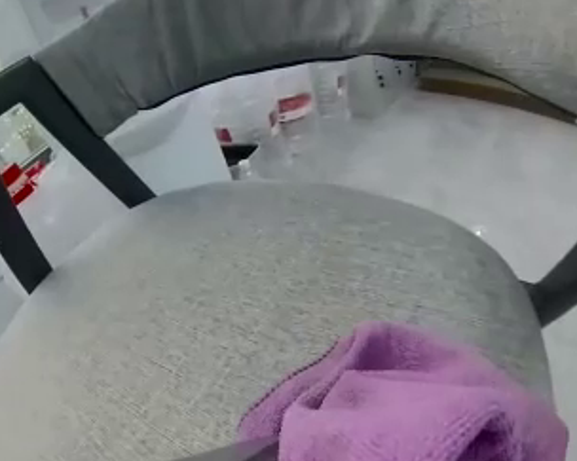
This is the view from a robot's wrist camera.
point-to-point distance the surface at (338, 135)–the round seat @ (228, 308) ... 135.0 cm.
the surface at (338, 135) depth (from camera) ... 139.4 cm.
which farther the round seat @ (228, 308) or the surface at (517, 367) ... The round seat @ (228, 308).
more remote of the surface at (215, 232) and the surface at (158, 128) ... The surface at (158, 128).
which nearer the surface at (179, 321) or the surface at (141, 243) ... The surface at (179, 321).
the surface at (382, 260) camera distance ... 18.5 cm.
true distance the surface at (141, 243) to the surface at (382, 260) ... 21.1 cm.
